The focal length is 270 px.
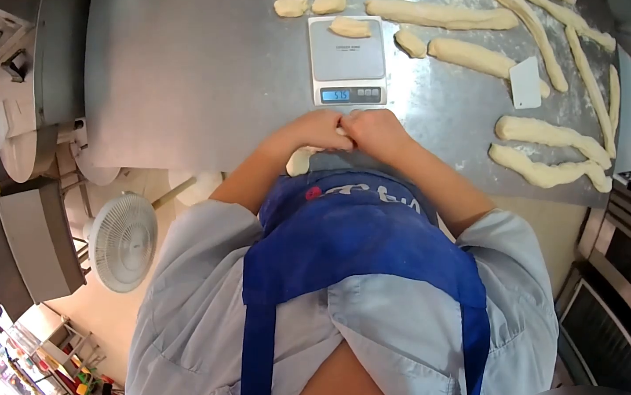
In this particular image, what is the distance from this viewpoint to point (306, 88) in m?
0.532

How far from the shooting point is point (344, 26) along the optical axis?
1.416 feet

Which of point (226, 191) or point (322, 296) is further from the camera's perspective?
point (226, 191)

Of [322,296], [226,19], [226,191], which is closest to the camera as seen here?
[322,296]

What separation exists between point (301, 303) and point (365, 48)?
1.544 ft

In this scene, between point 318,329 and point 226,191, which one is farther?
point 226,191

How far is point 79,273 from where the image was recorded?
1.099 meters

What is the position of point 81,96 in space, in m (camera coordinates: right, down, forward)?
(-0.687, -0.306, 0.541)

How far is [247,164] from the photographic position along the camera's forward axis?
1.309 ft

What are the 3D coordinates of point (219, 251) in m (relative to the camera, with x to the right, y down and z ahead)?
(-0.120, 0.069, 0.323)

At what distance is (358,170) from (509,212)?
0.875 feet

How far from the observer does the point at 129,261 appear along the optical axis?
704 millimetres

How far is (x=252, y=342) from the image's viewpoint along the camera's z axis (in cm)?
17.3

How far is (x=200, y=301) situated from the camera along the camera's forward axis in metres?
0.233

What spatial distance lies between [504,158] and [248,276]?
2.006 feet

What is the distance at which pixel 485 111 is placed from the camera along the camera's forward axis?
0.524 meters

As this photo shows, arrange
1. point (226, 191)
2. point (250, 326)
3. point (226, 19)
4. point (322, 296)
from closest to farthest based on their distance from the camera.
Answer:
point (250, 326) < point (322, 296) < point (226, 191) < point (226, 19)

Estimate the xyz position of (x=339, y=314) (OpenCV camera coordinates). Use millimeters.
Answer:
(19, 88, 192)

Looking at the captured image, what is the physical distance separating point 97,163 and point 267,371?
0.820 metres

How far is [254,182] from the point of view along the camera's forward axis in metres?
0.406

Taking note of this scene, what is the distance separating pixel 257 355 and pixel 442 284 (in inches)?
5.84

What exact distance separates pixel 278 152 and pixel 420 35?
400 mm
